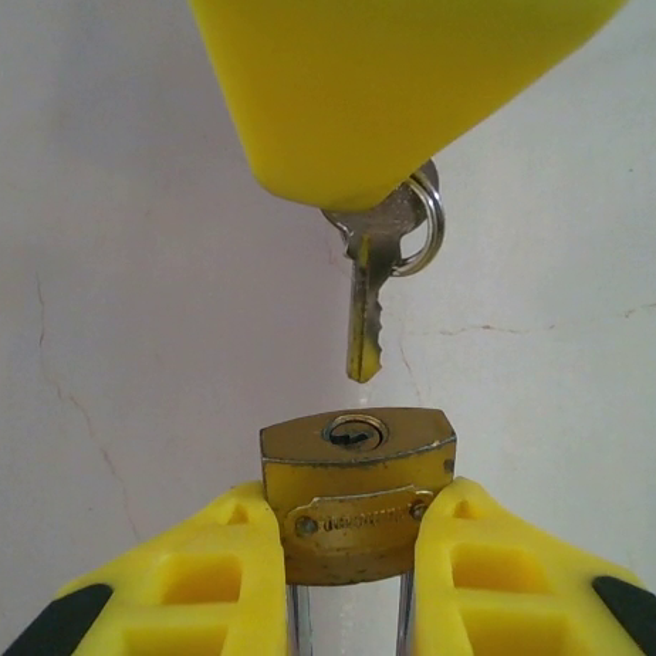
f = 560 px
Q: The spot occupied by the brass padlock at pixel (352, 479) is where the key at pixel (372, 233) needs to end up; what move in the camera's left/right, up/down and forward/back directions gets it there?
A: 0.3 cm to the left, 3.4 cm down and 0.3 cm forward
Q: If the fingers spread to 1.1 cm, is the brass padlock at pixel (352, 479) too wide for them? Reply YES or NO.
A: YES
